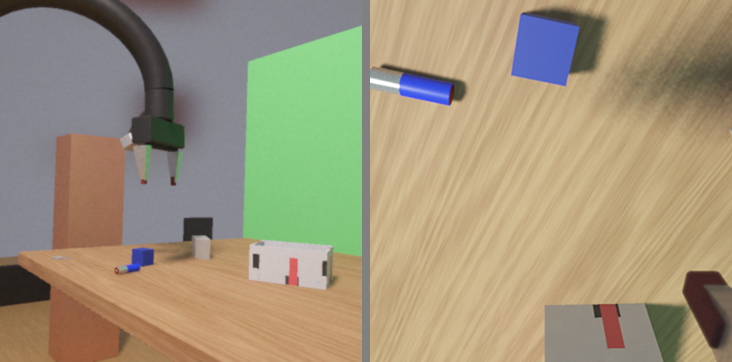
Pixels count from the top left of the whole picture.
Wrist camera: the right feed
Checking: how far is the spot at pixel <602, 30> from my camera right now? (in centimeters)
21.5 cm

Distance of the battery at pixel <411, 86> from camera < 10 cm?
no

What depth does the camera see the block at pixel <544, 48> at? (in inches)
7.4 in

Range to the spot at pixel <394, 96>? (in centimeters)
23.0 cm

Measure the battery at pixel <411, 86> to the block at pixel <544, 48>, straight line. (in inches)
3.4 in

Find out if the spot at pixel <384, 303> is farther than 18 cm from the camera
yes

